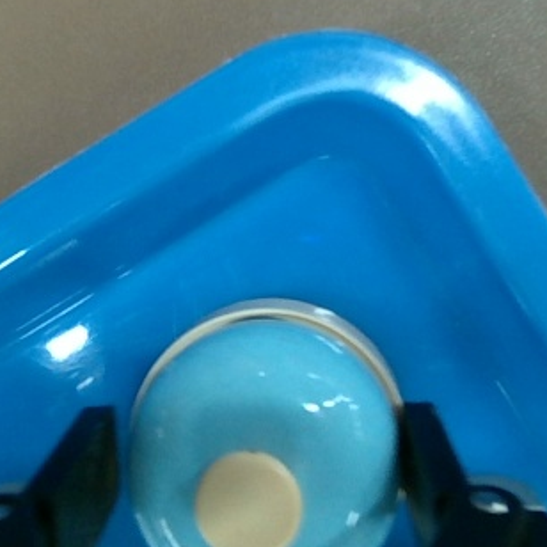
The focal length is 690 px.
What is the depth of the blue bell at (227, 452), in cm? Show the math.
Physical size ≈ 5.3 cm
Edges: (128, 452), (396, 452)
Apparent size = 396 - 128 = 268 px
Distance = focal length × physical size / apparent size = 690 × 5.3 / 268 = 13.6 cm
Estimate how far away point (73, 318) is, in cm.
16.7
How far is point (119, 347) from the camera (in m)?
0.17
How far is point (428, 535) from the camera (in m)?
0.12
